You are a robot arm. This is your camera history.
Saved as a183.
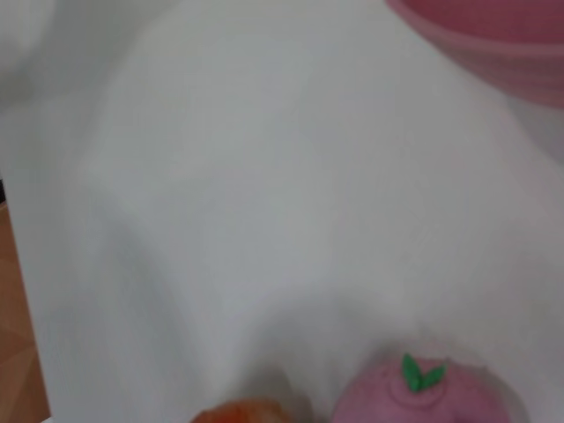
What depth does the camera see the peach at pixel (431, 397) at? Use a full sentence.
Along the camera's viewing axis, the peach at pixel (431, 397) is 175 mm out.
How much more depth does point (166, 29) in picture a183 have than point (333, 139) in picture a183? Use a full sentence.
The depth gap between point (333, 139) in picture a183 and the farther point (166, 29) in picture a183 is 65 mm.
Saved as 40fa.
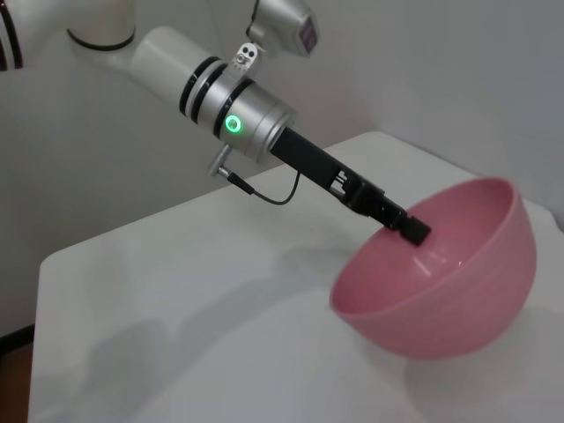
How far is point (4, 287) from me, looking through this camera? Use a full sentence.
Point (4, 287) appears at a camera distance of 1705 mm.
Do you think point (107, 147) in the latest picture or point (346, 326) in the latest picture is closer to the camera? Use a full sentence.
For point (107, 147) in the latest picture versus point (346, 326) in the latest picture, closer to the camera is point (346, 326) in the latest picture.
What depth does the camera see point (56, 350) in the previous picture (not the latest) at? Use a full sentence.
Point (56, 350) in the previous picture (not the latest) appears at a camera distance of 278 mm.
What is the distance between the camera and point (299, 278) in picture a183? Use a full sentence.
Seen from the camera, point (299, 278) in picture a183 lies at a depth of 241 mm.
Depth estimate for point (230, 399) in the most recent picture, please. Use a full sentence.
Point (230, 399) in the most recent picture is at a depth of 473 mm.
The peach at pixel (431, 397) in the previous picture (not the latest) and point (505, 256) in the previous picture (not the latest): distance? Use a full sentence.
The actual distance between the peach at pixel (431, 397) in the previous picture (not the latest) and point (505, 256) in the previous picture (not the latest) is close to 69 mm.
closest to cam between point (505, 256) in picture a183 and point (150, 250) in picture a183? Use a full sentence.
Of the two, point (505, 256) in picture a183 and point (150, 250) in picture a183, the one nearest the camera is point (505, 256) in picture a183.
